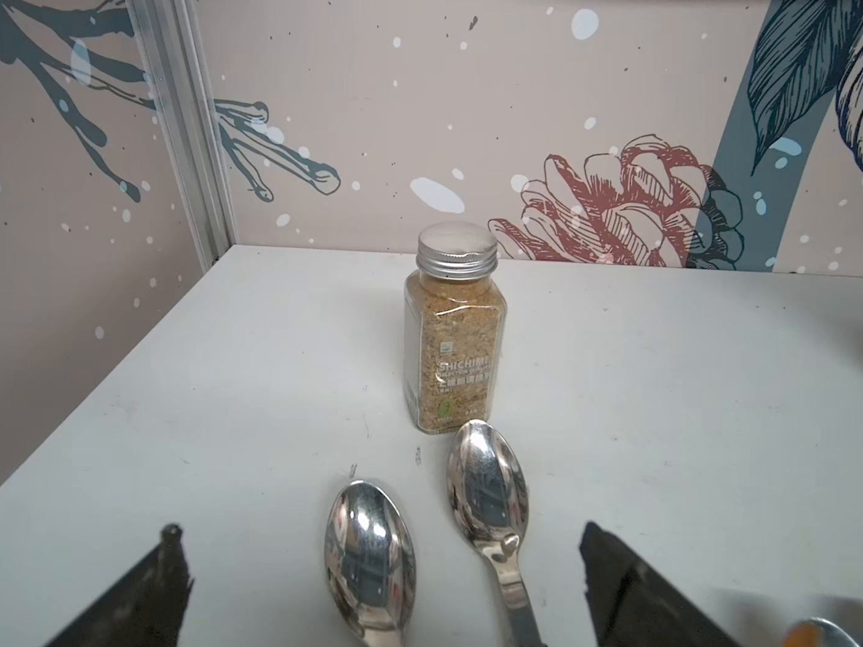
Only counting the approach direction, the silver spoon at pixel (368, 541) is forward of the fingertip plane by 2.3 inches.
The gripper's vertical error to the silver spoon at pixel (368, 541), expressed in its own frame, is 3.0 inches down.
